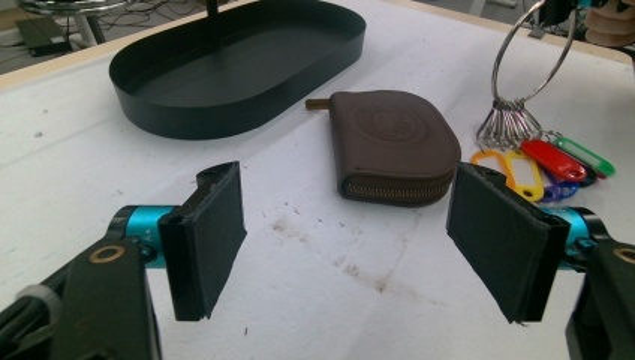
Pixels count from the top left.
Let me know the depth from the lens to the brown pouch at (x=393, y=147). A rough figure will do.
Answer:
Somewhere near 218 mm.
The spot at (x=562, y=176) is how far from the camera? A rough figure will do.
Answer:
Approximately 228 mm.
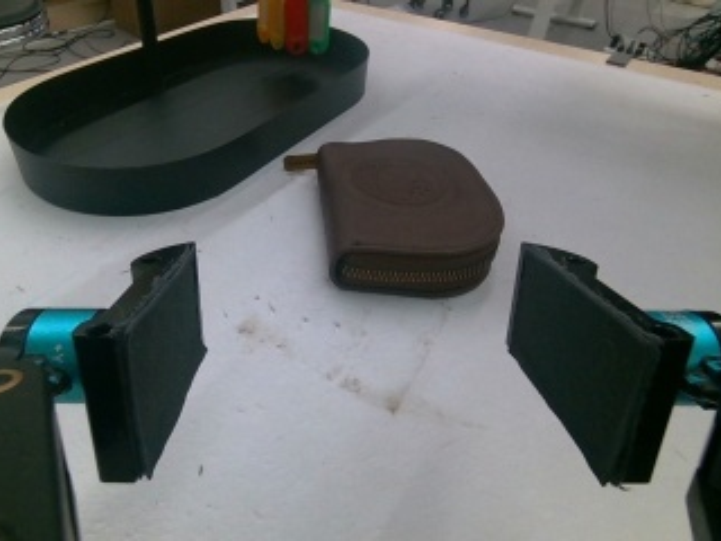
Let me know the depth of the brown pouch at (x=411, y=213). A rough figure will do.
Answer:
Somewhere near 236 mm.
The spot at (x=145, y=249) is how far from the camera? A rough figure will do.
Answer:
Approximately 238 mm.
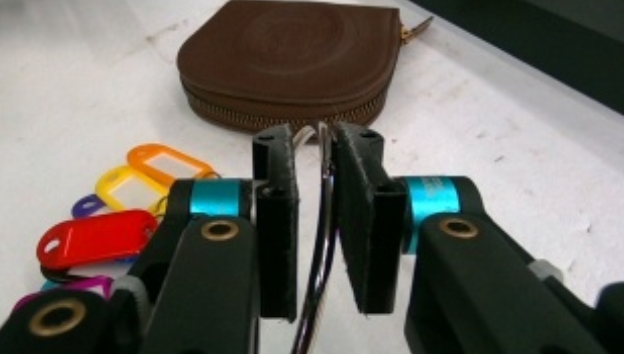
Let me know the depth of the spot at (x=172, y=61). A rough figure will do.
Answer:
Somewhere near 264 mm.
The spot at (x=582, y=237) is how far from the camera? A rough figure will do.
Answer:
Approximately 166 mm.
